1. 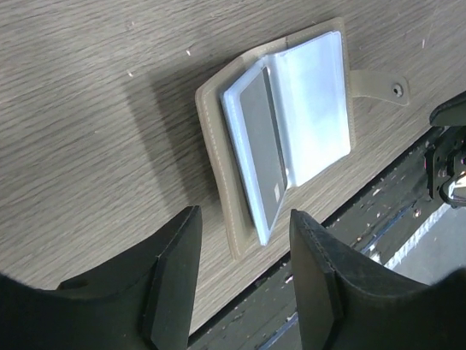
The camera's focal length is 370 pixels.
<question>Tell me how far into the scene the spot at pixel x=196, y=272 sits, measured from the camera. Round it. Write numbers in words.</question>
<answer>thirteen centimetres</answer>
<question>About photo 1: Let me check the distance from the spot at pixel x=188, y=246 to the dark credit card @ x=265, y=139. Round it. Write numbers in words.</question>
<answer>twelve centimetres</answer>
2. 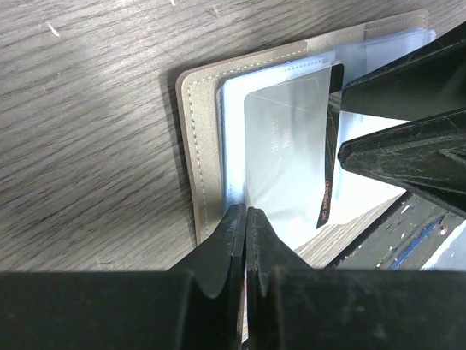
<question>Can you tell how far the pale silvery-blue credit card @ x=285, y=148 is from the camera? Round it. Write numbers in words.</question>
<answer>sixteen centimetres</answer>
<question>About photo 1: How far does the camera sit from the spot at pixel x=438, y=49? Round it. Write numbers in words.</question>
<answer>thirty-six centimetres</answer>
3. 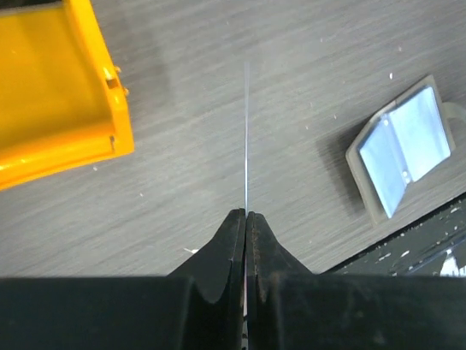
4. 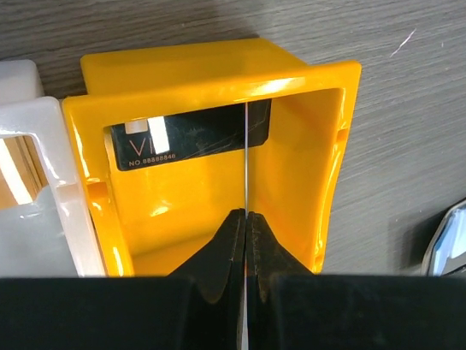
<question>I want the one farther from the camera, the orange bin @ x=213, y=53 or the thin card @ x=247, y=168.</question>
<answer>the thin card</answer>
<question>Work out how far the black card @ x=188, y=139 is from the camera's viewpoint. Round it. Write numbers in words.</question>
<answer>twenty centimetres</answer>
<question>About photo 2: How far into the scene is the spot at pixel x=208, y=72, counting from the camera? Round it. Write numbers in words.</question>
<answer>twelve centimetres</answer>
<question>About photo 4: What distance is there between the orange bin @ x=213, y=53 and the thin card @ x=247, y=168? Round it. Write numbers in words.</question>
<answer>ten centimetres</answer>
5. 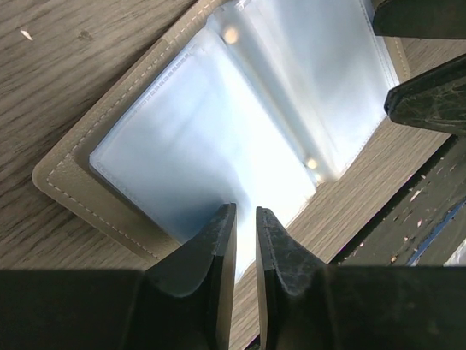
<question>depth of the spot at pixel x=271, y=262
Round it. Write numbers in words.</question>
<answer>nine centimetres</answer>
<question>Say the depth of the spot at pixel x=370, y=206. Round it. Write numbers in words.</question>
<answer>twenty-two centimetres</answer>
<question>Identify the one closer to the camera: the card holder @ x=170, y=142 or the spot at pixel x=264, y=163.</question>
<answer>the card holder @ x=170, y=142</answer>
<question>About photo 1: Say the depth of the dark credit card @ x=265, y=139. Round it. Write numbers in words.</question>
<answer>twenty-two centimetres</answer>
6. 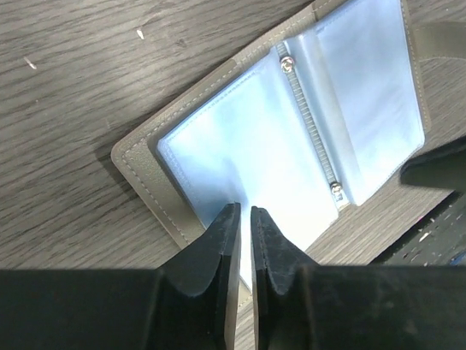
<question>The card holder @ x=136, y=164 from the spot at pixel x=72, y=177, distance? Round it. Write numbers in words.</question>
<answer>two centimetres</answer>
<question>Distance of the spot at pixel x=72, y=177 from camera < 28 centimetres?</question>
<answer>yes</answer>
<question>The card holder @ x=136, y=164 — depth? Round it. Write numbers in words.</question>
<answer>fourteen centimetres</answer>
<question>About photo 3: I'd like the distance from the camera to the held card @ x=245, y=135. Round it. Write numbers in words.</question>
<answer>thirty-five centimetres</answer>
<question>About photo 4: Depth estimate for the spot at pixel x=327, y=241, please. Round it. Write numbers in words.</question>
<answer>thirty-six centimetres</answer>
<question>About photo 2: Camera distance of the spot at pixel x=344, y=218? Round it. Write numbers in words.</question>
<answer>twenty-one centimetres</answer>
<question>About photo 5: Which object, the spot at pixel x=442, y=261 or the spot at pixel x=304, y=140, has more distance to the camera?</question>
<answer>the spot at pixel x=442, y=261</answer>
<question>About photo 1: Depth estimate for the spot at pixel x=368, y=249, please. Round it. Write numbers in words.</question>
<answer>thirty-seven centimetres</answer>
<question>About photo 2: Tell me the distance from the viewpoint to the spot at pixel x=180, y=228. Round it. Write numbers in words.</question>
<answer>fourteen centimetres</answer>
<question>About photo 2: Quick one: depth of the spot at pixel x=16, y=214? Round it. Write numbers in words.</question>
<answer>eleven centimetres</answer>
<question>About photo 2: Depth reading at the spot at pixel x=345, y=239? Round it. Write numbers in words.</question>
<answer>twenty-four centimetres</answer>
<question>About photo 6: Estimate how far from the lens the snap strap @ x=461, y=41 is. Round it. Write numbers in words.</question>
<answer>eighteen centimetres</answer>
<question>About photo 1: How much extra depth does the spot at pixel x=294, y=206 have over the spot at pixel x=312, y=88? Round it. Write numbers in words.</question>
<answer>four centimetres</answer>
